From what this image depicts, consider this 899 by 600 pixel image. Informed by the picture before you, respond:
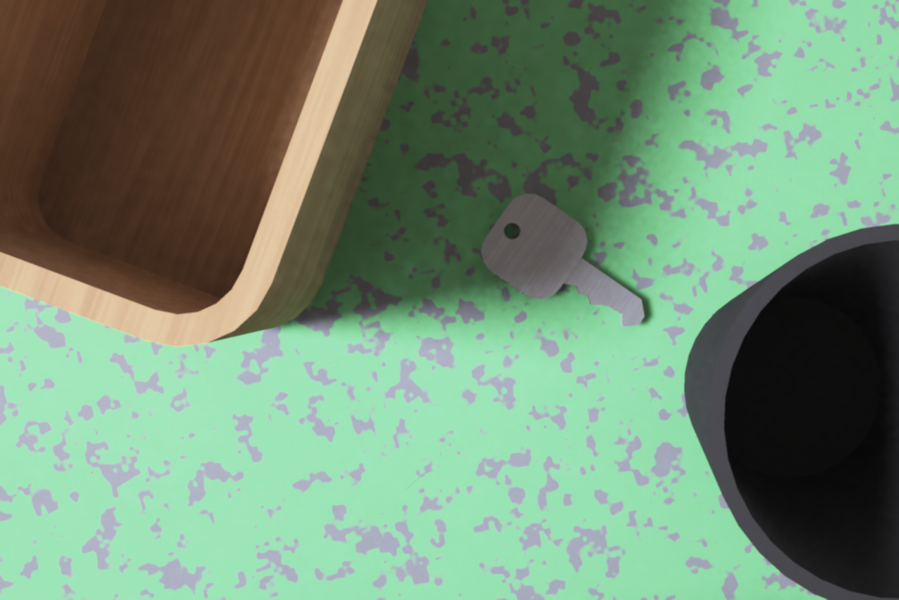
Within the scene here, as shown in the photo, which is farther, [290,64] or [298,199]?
[290,64]

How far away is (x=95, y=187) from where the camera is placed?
29.9 cm

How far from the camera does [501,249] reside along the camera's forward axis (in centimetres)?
29.8

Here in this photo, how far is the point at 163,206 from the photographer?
299mm

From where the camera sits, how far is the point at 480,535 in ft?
0.993

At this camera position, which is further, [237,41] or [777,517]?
[237,41]

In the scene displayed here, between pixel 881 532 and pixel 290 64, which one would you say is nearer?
pixel 881 532

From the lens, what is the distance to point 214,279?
299 millimetres

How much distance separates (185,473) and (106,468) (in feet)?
0.064

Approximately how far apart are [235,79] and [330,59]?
0.290 feet

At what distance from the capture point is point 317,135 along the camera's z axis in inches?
8.53

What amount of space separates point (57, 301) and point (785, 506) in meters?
0.161

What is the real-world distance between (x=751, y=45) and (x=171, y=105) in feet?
0.470

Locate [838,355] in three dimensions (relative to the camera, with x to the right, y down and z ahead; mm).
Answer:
(95, 14, 298)

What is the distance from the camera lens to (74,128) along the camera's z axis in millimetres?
298

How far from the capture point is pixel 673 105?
0.301 meters

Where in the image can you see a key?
(552, 258)

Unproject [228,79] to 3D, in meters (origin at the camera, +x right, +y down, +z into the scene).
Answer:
(-0.054, -0.054, 0.298)
